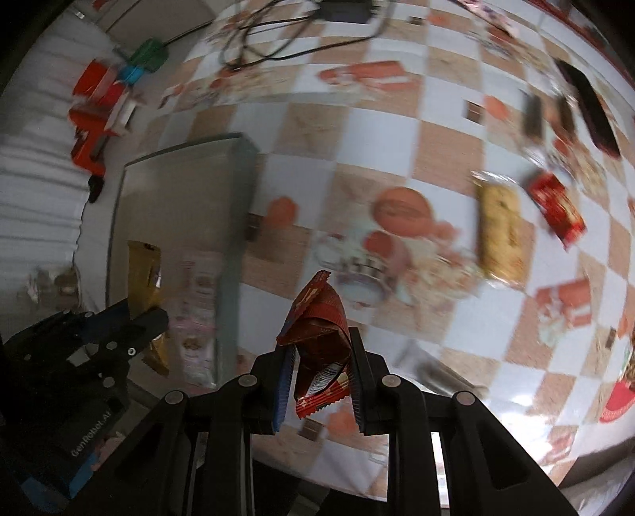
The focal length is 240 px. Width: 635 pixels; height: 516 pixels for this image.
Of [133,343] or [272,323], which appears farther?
[272,323]

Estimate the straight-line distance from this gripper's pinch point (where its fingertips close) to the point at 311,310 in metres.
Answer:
0.025

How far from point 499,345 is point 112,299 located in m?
0.479

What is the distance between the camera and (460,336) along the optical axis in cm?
19.1

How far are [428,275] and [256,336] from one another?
0.174 m

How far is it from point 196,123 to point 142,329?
0.277 meters

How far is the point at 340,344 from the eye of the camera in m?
0.105

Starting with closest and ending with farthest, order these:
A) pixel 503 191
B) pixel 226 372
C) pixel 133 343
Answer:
1. pixel 133 343
2. pixel 503 191
3. pixel 226 372

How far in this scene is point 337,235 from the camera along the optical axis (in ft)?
0.714

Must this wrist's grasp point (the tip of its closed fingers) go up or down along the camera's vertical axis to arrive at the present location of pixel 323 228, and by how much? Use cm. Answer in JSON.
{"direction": "up", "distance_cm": 7.6}

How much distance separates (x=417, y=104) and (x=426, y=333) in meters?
0.226

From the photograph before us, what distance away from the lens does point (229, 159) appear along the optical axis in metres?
0.243

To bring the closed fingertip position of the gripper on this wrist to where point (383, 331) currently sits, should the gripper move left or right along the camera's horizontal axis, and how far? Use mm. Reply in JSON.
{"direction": "right", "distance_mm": 56}

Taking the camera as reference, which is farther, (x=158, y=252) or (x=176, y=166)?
(x=176, y=166)

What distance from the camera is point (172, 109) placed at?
0.905ft

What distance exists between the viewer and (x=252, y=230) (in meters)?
0.239

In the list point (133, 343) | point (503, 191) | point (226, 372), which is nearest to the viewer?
point (133, 343)

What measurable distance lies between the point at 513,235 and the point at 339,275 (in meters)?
0.165

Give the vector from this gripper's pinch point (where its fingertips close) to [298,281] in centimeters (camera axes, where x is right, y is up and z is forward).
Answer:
(-2.0, 2.7, 9.8)

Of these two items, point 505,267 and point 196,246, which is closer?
point 505,267

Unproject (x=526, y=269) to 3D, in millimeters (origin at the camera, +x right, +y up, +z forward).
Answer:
(197, 2, 172)

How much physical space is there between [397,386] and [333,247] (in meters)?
0.159

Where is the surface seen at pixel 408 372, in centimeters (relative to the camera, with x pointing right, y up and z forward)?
(8.3, -9.2, 20.3)

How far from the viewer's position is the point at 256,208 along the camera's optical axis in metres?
0.237

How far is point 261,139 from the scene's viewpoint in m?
0.236

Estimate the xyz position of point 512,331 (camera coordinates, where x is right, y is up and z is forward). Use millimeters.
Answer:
(186, -57, 177)

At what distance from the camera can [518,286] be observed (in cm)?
17.5
